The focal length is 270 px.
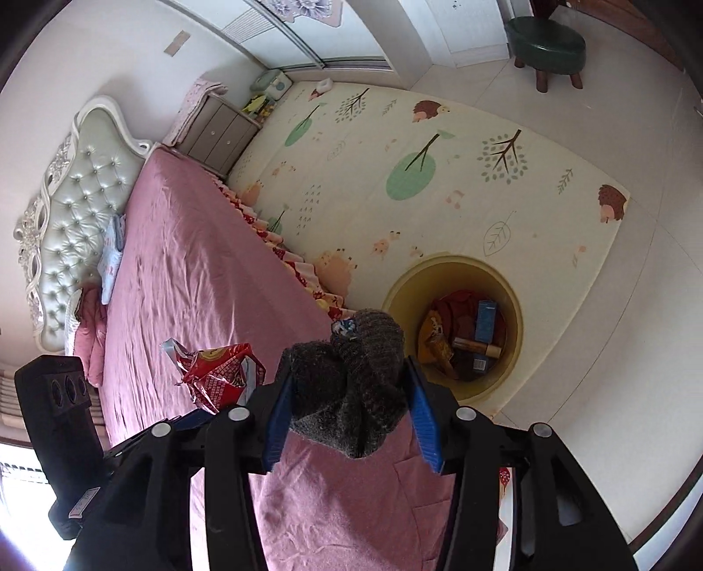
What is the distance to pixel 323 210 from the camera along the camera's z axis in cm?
102.2

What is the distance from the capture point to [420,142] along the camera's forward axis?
85.2 cm

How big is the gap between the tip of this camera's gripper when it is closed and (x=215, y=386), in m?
0.086

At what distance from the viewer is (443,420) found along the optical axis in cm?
7.3

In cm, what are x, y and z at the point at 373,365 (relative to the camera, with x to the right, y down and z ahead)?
(0.9, 2.7, 10.3)

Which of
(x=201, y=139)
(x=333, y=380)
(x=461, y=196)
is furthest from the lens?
(x=201, y=139)

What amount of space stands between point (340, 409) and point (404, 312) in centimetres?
51.2

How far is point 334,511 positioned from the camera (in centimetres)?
23.2

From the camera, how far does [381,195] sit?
90.0cm

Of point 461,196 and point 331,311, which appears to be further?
point 461,196

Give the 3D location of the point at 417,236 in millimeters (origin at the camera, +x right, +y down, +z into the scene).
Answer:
(209, -184, 809)

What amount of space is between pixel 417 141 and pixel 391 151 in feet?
0.355

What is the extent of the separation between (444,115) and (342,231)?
0.616 m

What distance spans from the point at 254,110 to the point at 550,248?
1.840m

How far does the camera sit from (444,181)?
784mm

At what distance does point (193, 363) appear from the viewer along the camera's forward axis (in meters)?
0.149

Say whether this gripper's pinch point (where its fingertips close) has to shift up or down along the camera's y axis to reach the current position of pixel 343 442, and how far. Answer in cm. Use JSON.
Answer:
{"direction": "down", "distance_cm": 2.2}

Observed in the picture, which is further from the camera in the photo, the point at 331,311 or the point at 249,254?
the point at 331,311

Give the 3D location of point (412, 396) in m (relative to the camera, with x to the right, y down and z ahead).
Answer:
(0.023, 0.037, 0.093)

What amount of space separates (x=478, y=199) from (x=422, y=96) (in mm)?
580

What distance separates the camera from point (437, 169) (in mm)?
804

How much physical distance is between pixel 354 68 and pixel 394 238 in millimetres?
943

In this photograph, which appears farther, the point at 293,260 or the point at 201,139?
the point at 201,139

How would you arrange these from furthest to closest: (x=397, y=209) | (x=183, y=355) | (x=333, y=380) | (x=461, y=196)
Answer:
(x=397, y=209) > (x=461, y=196) > (x=183, y=355) > (x=333, y=380)

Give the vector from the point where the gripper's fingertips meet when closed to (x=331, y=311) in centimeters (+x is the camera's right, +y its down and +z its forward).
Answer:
(-4.7, 0.2, 54.6)

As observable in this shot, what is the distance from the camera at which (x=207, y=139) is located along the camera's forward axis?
50.34 inches

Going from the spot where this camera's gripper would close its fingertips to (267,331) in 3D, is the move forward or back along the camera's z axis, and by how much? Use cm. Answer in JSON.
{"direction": "forward", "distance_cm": 28.0}
